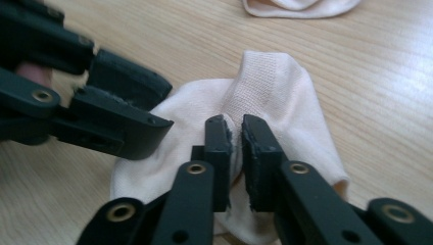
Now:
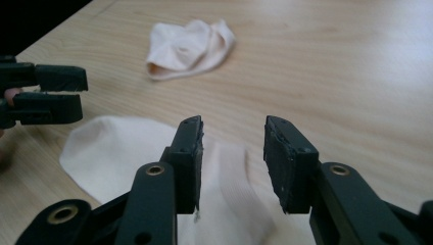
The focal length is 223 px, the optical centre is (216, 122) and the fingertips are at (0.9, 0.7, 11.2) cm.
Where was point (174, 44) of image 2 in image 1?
out of view
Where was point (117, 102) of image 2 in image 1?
[195, 33]
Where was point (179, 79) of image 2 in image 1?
[285, 19]
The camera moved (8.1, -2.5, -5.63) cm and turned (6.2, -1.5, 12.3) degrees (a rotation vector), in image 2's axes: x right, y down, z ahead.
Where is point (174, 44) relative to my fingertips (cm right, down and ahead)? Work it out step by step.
In image 1: out of view, so can't triangulate
Estimated depth ≈ 24.9 cm
Right of the camera = (x - centre x) × depth / focal length = (174 - 216) × 24.9 / 223 = -4.7 cm
Down from the camera = (y - centre y) × depth / focal length = (44 - 122) × 24.9 / 223 = -8.7 cm
From the fingertips = (right, down, depth) - fingertips = (-4.7, -8.7, 24.9) - (0.9, 0.7, 11.2) = (-5.6, -9.4, 13.7) cm
If I closed now, would that point be between the fingertips? no
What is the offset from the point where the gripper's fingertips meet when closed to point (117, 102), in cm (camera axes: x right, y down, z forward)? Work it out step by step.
In image 1: (195, 33)
Lens distortion: small
With the camera's turn undone = (195, 33) rotated by (-6.2, 1.5, -12.3) degrees = (186, 66)
Parallax in x = 186 - 117 = 69 px
Pixels from centre = 186 - 216 = -30 px
Depth = (focal length × move right - pixels from centre × move ahead) / parallax = (223 × 8.1 - (-30) × (-5.63)) / 69 = (1806.3 - 168.9) / 69 = 1637.4 / 69 = 23.7 cm
Right of the camera = (x - centre x) × depth / focal length = (117 - 216) × 23.7 / 223 = -10.5 cm
Down from the camera = (y - centre y) × depth / focal length = (102 - 122) × 23.7 / 223 = -2.1 cm
From the fingertips = (right, down, depth) - fingertips = (-10.5, -2.1, 23.7) - (0.9, 0.7, 11.2) = (-11.4, -2.8, 12.5) cm
If I closed now, would that point be between the fingertips? no
